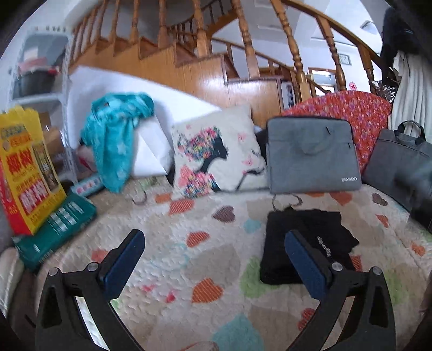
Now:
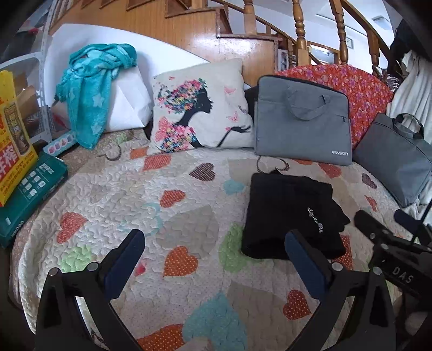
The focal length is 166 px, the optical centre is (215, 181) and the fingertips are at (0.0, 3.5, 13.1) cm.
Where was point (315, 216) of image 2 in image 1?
[324, 243]
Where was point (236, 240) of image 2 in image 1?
[256, 271]
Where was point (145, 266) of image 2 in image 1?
[175, 295]
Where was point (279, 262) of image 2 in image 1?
[294, 286]
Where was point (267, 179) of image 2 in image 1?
[281, 215]
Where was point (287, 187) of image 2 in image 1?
[297, 220]
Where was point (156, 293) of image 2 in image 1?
[185, 316]
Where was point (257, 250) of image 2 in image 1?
[273, 277]
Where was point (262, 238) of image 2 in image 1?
[277, 265]
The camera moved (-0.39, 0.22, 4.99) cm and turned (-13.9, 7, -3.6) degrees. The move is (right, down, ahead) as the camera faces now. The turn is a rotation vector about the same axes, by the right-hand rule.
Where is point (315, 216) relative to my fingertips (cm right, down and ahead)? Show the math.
Same point in image 1: (324, 243)
Lens distortion: too large to triangulate
Estimated depth: about 24.0 cm
Right of the camera: about 17.1 cm
Down from the camera: about 5.9 cm
Offset = (right, down, depth) - fingertips = (17.1, 5.9, 24.0) - (0.0, 3.5, 13.1) = (17.1, 2.4, 10.9) cm
Would the fingertips close on that exact spot? no
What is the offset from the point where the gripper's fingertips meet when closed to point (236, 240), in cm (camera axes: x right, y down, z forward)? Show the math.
Same point in image 1: (256, 271)
Lens distortion: too large to triangulate
Estimated depth: about 26.8 cm
Right of the camera: about 3.7 cm
Down from the camera: about 10.1 cm
Offset = (right, down, depth) - fingertips = (3.7, 10.1, 26.8) - (0.0, 3.5, 13.1) = (3.7, 6.6, 13.7) cm
Would the fingertips close on that exact spot? no
